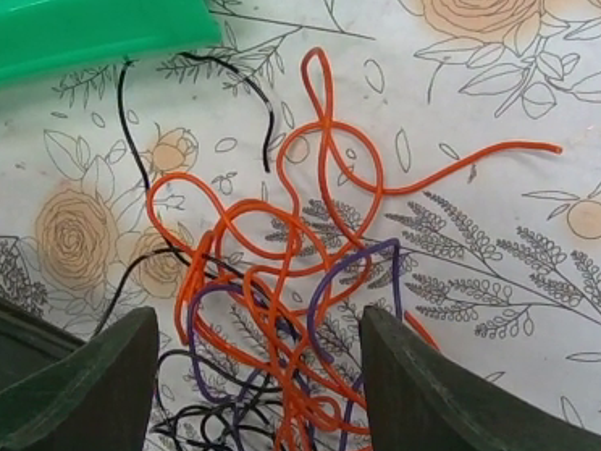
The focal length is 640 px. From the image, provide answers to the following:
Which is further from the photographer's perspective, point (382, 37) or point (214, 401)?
point (214, 401)

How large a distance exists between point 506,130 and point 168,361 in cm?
14.0

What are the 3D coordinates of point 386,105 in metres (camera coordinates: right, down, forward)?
(0.026, -0.036, 0.197)

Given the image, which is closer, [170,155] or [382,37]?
[382,37]

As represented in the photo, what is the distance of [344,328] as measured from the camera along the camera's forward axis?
0.674 ft

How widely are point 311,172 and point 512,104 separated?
64 millimetres

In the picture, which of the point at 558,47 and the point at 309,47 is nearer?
the point at 558,47

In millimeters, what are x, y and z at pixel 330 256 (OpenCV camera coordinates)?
(9, 10, 205)

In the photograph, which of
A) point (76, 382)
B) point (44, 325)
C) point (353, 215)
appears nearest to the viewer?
point (76, 382)

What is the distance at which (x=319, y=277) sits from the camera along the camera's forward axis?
20.7cm

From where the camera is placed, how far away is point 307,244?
208 mm

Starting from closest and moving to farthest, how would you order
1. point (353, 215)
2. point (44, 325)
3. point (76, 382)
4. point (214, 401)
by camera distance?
point (76, 382) < point (44, 325) < point (353, 215) < point (214, 401)

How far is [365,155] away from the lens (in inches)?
7.87

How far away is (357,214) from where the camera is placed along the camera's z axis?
20.2 cm

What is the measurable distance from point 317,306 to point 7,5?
5.30 inches

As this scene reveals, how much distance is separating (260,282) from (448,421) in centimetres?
13.5

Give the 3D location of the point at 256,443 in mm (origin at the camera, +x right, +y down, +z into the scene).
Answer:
(-16, 76, 219)

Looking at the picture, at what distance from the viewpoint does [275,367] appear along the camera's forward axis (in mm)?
213

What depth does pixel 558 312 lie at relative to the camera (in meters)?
0.18

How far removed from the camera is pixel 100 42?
191mm

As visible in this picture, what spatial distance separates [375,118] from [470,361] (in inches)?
3.11

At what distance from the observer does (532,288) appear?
7.29 inches

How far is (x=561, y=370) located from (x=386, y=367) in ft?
0.29
